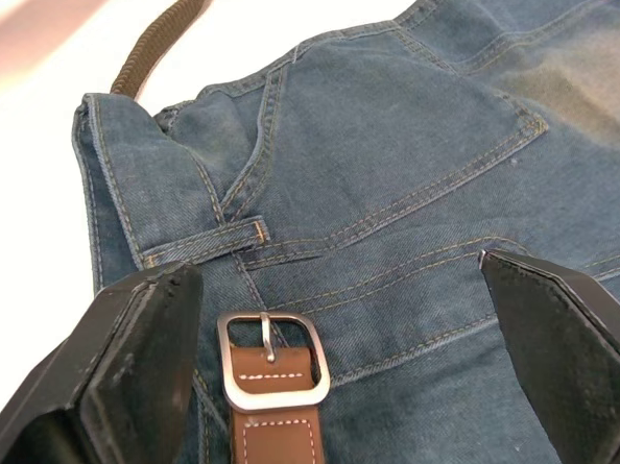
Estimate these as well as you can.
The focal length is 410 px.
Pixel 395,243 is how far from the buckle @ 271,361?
7.7 cm
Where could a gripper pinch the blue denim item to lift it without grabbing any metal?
By a fold of the fabric
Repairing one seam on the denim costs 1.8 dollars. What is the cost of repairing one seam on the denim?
1.8 dollars
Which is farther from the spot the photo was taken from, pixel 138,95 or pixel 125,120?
pixel 138,95
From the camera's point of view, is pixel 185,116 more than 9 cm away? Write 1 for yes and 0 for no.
1
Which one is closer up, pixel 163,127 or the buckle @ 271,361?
the buckle @ 271,361
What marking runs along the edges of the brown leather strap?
A line of pale, dashed stitching runs along its edges.
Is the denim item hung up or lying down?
It is lying down on a pale surface.
